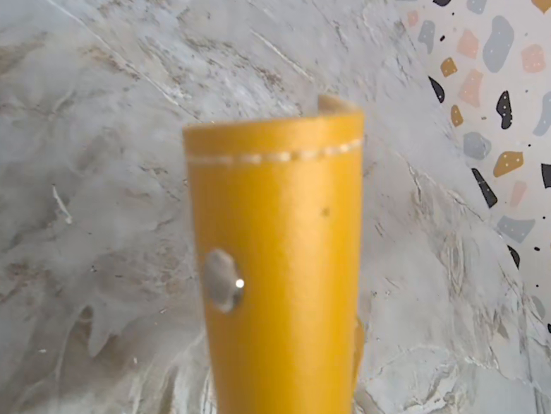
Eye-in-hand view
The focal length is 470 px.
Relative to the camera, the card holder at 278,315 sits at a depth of 5 cm.
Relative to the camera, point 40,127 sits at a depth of 24 cm.
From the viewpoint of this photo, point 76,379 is 20 cm away.
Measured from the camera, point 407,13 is 69 cm away.
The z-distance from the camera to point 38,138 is 24 cm.
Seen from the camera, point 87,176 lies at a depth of 24 cm.
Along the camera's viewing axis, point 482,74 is 63 cm out.
